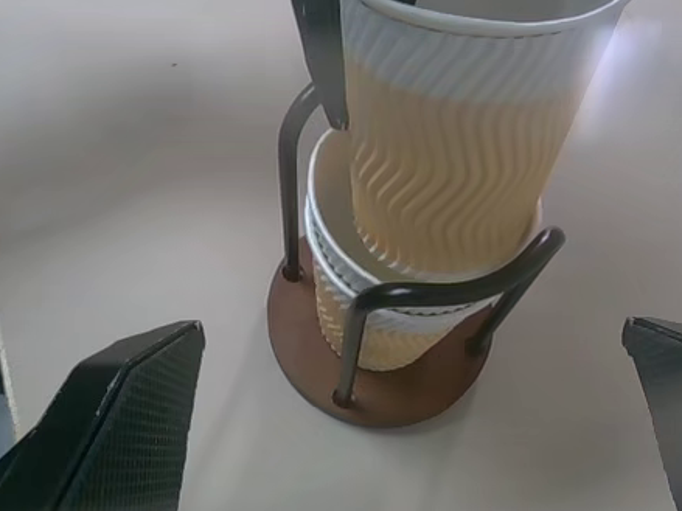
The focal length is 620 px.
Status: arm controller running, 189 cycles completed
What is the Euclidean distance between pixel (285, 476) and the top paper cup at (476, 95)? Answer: approximately 18.6 cm
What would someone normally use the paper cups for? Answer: They are normally used for holding drinks.
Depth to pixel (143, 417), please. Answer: approximately 7.7 cm
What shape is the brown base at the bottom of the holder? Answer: Round, like a flat disc
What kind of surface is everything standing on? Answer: A plain, pale, smooth surface
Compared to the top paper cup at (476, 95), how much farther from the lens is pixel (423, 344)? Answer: approximately 9.2 cm
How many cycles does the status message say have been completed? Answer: 189 cycles
